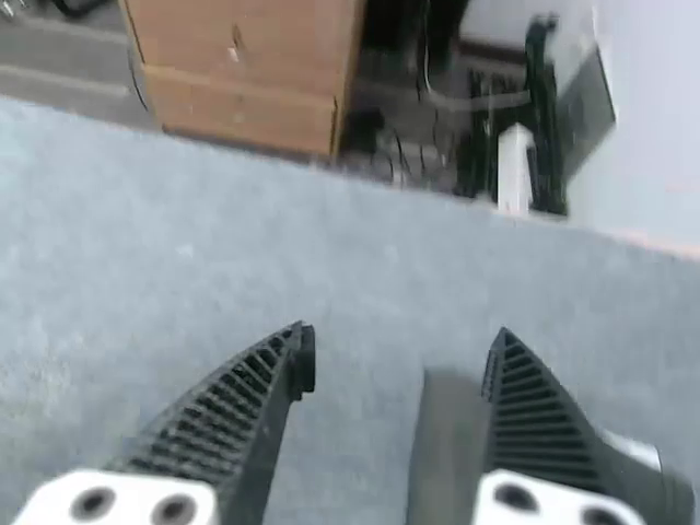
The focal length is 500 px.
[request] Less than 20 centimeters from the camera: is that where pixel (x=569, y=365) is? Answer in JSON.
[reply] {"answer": false}
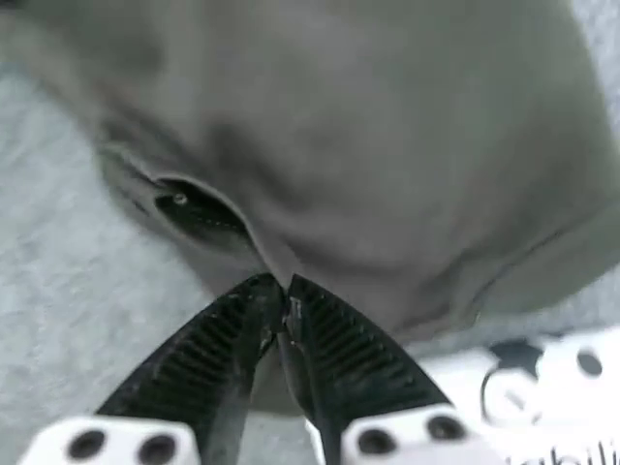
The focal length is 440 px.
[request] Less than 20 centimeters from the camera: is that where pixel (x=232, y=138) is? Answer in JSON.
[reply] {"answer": true}
